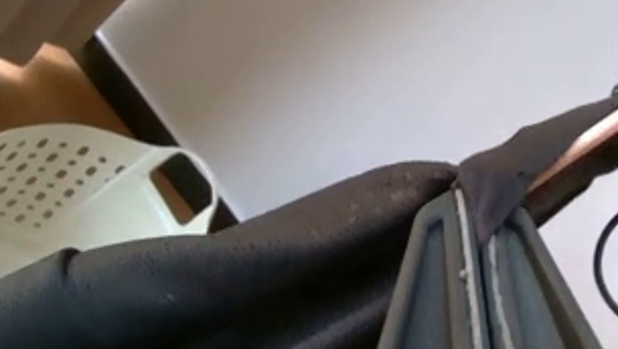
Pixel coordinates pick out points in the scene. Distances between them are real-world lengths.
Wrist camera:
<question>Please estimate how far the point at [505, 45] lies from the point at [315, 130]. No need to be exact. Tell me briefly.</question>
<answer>About 46 centimetres apart.</answer>
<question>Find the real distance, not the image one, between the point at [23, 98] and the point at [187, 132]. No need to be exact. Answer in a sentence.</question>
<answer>The distance is about 34 centimetres.</answer>
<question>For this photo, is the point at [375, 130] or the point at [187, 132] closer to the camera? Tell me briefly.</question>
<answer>Should be the point at [375, 130].</answer>
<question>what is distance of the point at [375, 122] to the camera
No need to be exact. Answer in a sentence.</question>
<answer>I'd say 143 centimetres.</answer>
